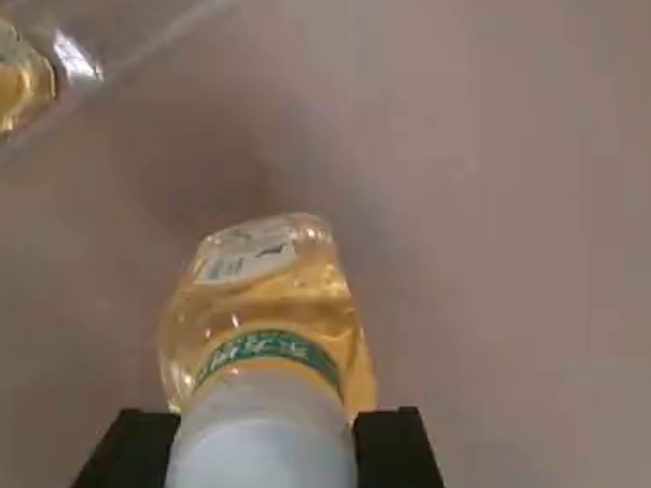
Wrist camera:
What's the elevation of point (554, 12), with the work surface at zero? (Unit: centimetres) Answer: 0.0 cm
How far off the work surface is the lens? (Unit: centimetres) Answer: 44.7 cm
